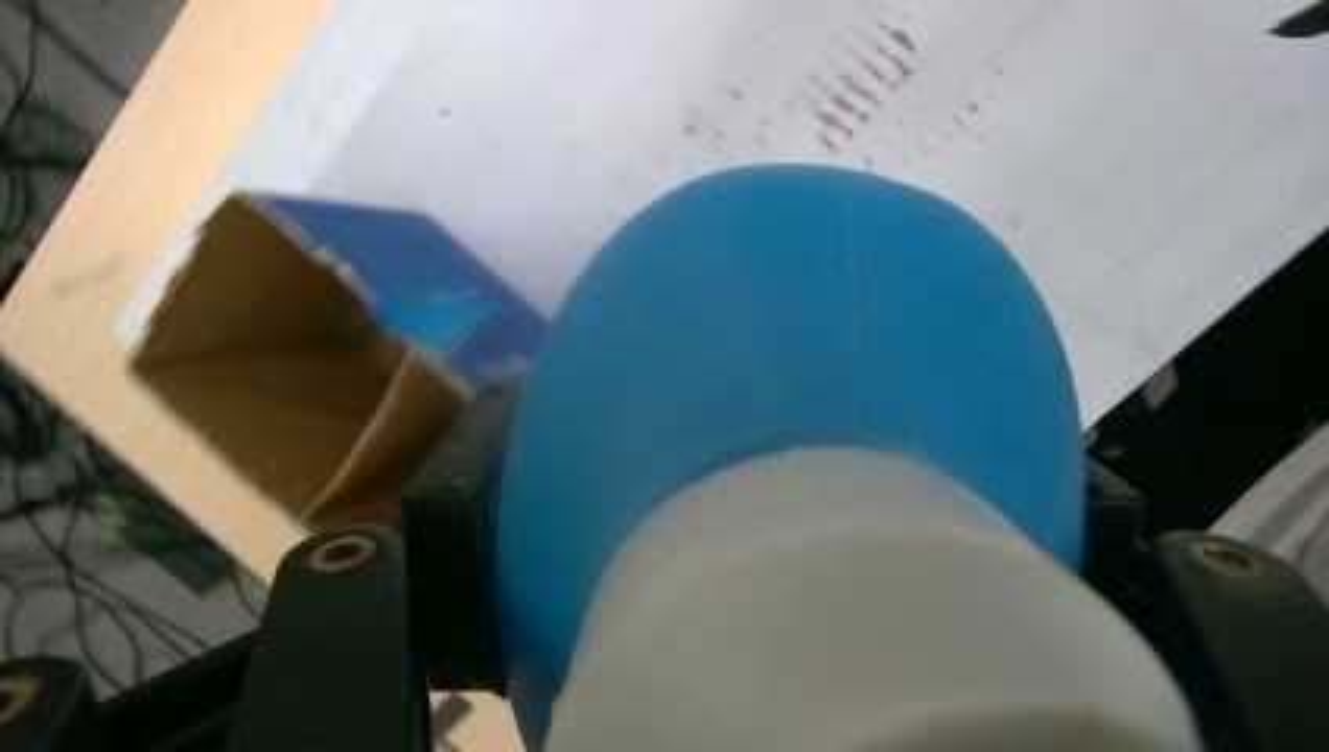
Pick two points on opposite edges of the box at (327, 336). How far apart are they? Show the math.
True size ≈ 16.6 cm
Edges: (223, 457), (427, 223)
Size in the image = √((427 - 223)² + (457 - 223)²) = 310 px
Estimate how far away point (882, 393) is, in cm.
7.7
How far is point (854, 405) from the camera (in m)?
0.076
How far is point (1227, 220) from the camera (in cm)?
37.4
